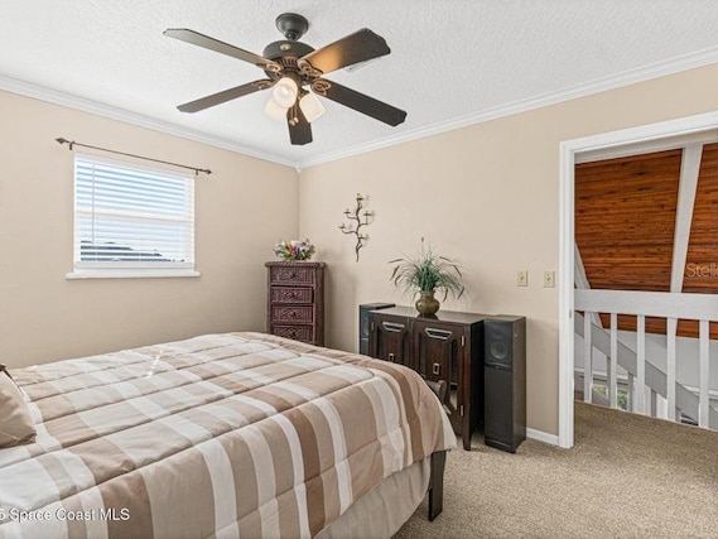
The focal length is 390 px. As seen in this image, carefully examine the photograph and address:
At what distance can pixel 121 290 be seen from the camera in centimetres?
326

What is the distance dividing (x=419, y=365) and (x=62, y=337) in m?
2.68

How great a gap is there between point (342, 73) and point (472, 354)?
2.07 metres

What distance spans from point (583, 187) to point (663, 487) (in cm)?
315

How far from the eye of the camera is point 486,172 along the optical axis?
3.15 metres

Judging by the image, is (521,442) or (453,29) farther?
(521,442)

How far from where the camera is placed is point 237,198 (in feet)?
13.3

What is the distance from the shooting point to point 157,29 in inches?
82.3

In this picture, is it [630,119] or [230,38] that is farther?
[630,119]

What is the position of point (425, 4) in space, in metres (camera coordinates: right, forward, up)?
(0.32, 1.87, 1.26)

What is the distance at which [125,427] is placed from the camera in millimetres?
1214

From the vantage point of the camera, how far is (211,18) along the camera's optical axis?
198 centimetres

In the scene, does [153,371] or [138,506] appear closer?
[138,506]

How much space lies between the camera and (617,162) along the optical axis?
4.02 meters

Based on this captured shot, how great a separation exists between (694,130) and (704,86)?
26cm

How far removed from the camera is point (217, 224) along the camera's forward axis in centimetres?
390

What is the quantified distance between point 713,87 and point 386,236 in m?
2.49

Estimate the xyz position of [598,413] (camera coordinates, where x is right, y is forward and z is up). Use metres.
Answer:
(2.07, 3.37, -1.24)

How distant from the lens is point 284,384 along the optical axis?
5.32ft

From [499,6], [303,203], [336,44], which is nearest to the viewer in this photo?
[336,44]

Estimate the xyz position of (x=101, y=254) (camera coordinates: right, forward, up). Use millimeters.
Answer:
(-2069, 3168, 122)

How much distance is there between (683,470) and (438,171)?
8.80 feet

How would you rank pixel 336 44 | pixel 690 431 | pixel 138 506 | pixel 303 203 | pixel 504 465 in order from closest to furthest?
pixel 138 506
pixel 336 44
pixel 504 465
pixel 690 431
pixel 303 203
